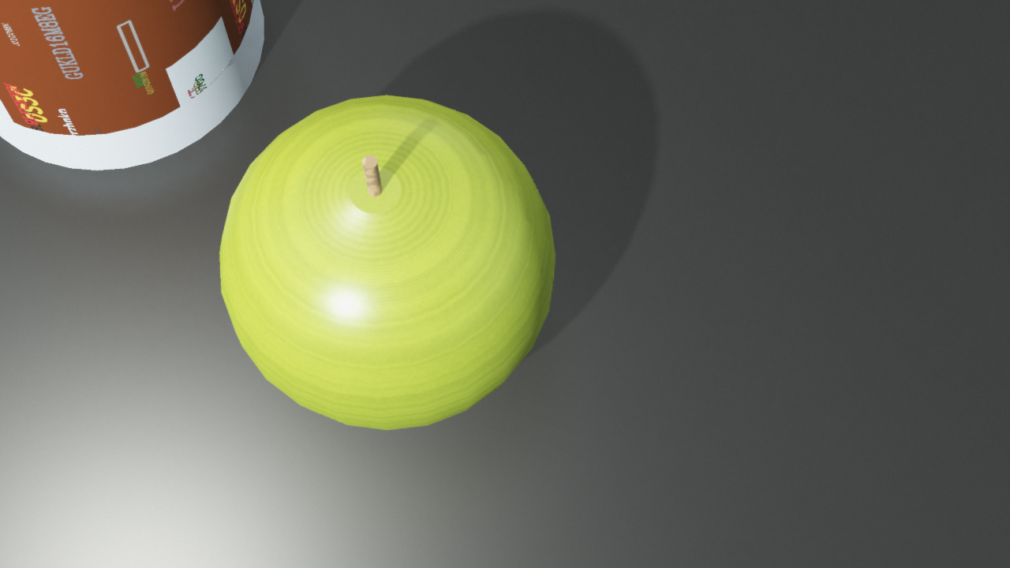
[request] Along the viewing direction, how far away is the spot at pixel x=10, y=31? Tell me briefly.
[reply] About 287 mm.
[request] Find the distance between the spot at pixel x=218, y=99 and the spot at pixel x=118, y=45. Tell me briefly.
[reply] Just about 39 mm.
[request] How far is the spot at pixel x=172, y=203 from where the picture was taken? Tell me briefly.
[reply] 332 mm.
[request] Distance of the spot at pixel x=306, y=222 from the lens? Tell me briefly.
[reply] The camera is 267 mm from the spot at pixel x=306, y=222.
[request] whats closer to the camera the spot at pixel x=298, y=115 or the spot at pixel x=135, y=30
Tell me briefly.
[reply] That's the spot at pixel x=135, y=30.
[request] The spot at pixel x=218, y=99 is how far from the camera? Tell me briefly.
[reply] 334 mm or so.
[request] Compute the norm of the vector from the spot at pixel x=306, y=222 to the spot at pixel x=10, y=31. Tell me briefly.
[reply] Around 71 mm.
